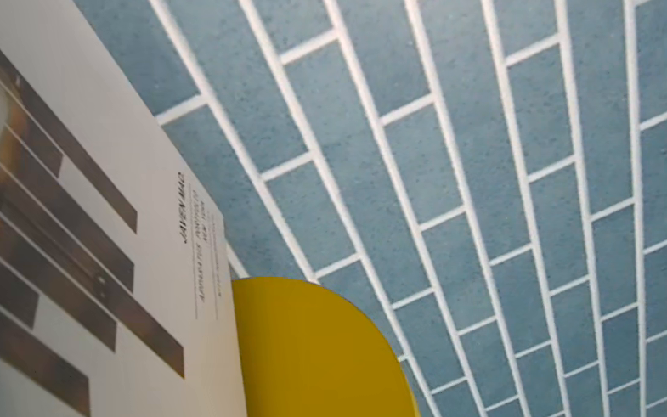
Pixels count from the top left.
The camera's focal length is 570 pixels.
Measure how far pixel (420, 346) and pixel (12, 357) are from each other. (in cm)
41.7 cm.
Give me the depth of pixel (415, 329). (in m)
0.490 m.
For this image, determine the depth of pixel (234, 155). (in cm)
35.6 cm.
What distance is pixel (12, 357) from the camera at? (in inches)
4.7 in.
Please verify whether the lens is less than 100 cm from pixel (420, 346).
Yes.
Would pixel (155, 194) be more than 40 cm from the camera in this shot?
No.
